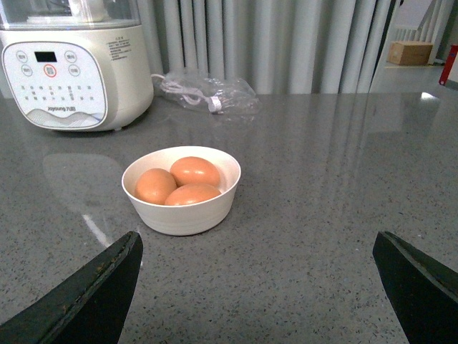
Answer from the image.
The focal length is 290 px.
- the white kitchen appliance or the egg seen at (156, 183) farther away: white kitchen appliance
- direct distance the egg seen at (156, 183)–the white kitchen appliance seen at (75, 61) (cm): 26
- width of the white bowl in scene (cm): 11
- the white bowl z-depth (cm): 26
